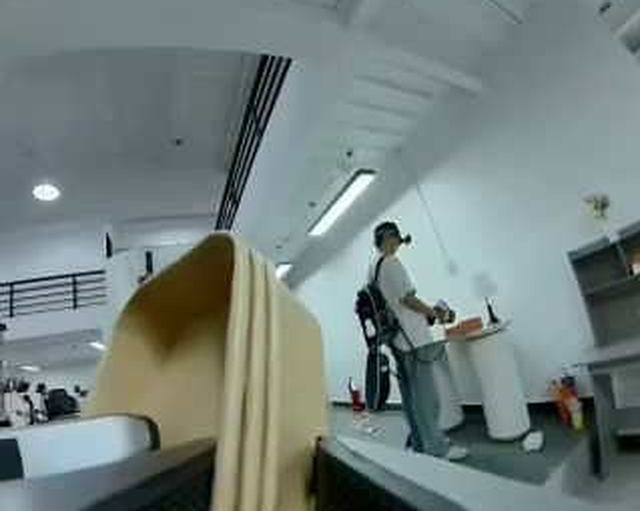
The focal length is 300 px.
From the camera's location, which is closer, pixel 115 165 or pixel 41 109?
pixel 41 109

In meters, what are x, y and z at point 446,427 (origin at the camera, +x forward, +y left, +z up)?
(2.018, -0.989, -1.281)

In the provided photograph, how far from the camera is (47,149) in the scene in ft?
13.636

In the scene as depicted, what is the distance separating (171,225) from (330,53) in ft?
19.984

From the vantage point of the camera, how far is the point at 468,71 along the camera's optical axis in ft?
6.474

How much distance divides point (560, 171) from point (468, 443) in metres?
1.805

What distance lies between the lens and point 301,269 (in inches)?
189.90

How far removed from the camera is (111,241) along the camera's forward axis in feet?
19.794

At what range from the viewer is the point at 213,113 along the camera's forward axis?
5.231m

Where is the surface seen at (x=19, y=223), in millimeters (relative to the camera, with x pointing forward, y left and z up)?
(4531, 6113, 845)

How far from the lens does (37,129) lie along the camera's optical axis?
369.5cm

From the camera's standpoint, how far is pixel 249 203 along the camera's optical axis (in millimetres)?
3122

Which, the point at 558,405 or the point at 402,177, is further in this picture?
the point at 402,177

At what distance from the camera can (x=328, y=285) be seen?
417.2 centimetres

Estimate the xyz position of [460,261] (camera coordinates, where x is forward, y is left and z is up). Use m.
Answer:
(2.360, -1.130, -0.034)

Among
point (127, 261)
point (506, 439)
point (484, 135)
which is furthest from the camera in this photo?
point (127, 261)

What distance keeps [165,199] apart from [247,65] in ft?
10.559

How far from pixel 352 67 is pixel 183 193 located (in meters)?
5.515

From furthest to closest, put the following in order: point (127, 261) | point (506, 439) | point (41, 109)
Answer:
1. point (41, 109)
2. point (127, 261)
3. point (506, 439)

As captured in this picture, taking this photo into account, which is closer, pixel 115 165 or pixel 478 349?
pixel 478 349

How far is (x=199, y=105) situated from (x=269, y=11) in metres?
4.502

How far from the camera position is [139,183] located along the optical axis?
5.785 metres

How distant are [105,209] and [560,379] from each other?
7239 mm
